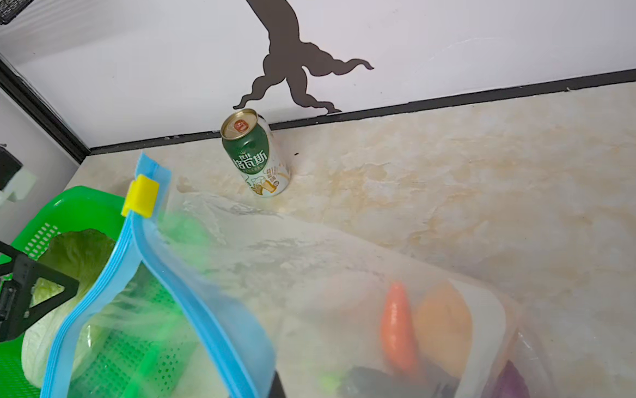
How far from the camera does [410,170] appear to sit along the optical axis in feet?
1.60

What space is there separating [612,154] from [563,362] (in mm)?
214

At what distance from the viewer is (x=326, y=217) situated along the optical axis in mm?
482

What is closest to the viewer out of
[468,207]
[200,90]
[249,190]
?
[468,207]

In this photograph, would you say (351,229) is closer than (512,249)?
No

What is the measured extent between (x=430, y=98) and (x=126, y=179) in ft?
1.84

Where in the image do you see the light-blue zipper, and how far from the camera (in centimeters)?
(195, 318), 8.4 centimeters

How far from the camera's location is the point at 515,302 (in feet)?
1.21

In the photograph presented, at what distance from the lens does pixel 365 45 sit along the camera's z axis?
540 mm

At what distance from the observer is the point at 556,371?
0.33m

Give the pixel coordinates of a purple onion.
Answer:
(515, 391)

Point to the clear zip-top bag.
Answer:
[313, 278]

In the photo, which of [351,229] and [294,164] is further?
[294,164]

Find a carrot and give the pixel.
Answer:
[398, 323]

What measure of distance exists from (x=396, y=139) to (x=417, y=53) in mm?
120

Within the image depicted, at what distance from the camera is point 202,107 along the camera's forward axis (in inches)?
26.39

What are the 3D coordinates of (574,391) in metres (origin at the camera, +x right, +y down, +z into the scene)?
(0.190, 0.136, 0.325)

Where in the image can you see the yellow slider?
(139,198)

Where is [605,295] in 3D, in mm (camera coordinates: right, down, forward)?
(234, 74, 356)

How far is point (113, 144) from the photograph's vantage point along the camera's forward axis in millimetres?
786

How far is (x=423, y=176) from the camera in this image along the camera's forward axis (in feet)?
1.57

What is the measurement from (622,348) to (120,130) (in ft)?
2.71
